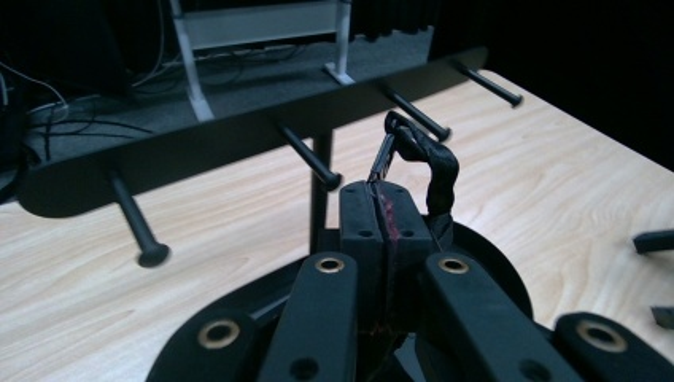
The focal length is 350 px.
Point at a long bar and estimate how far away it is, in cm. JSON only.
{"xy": [239, 132], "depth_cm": 13.7}
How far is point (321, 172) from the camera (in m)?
0.108
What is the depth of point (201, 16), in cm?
130.7
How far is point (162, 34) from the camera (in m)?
1.542
